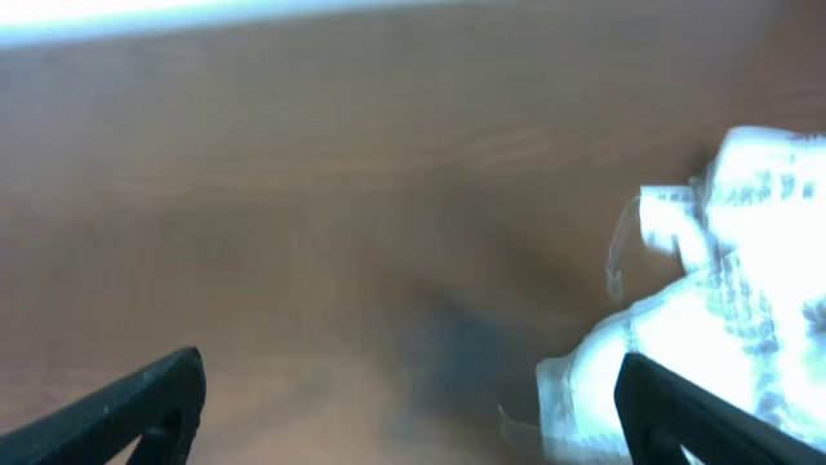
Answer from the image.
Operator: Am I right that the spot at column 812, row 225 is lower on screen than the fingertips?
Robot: no
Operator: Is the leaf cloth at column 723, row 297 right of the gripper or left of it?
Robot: right
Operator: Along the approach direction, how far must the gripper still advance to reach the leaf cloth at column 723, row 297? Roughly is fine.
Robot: 15 cm
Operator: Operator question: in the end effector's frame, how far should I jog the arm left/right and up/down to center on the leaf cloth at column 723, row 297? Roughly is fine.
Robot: right 20 cm / down 8 cm
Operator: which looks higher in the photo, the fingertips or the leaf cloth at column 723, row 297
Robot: the leaf cloth at column 723, row 297
